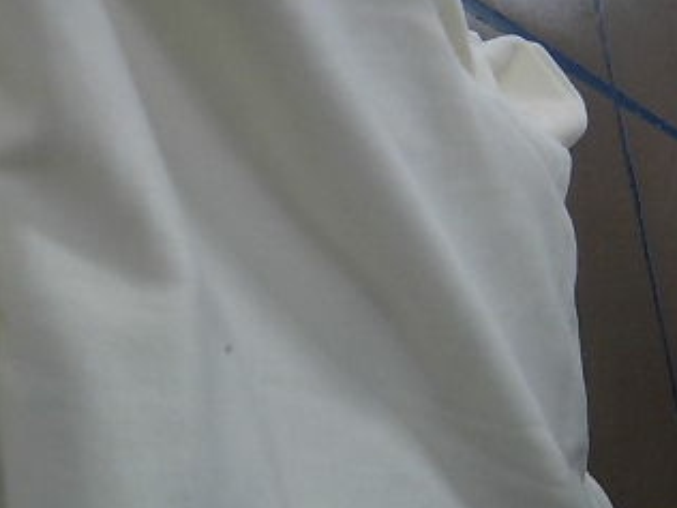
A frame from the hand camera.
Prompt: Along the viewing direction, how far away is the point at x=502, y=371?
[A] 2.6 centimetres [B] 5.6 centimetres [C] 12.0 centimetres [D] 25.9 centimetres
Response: D

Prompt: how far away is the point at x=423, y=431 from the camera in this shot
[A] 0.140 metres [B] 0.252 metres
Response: B

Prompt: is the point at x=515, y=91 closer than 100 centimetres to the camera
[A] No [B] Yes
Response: B

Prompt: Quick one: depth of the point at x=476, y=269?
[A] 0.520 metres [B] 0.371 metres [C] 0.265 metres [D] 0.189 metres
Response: C

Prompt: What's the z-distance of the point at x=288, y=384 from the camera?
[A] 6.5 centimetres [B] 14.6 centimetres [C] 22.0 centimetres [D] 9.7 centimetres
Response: C

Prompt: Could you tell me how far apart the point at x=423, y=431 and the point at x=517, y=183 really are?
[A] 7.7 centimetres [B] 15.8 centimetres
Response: A

